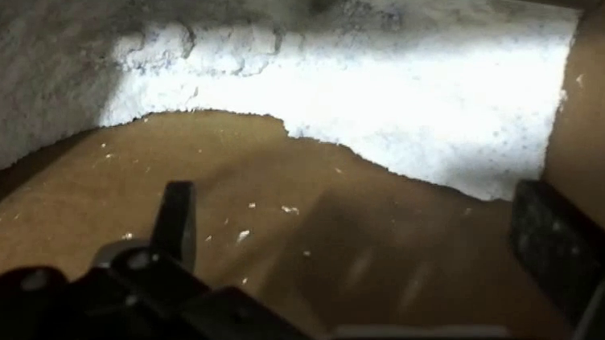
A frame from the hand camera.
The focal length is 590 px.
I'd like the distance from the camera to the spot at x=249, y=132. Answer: About 33.5 centimetres from the camera.
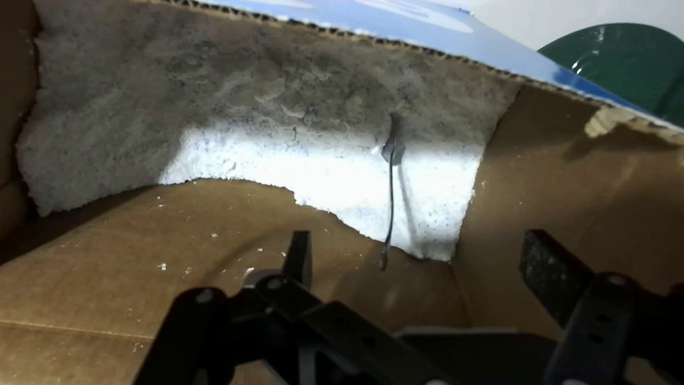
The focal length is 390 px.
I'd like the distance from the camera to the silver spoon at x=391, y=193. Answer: About 30.4 centimetres from the camera.
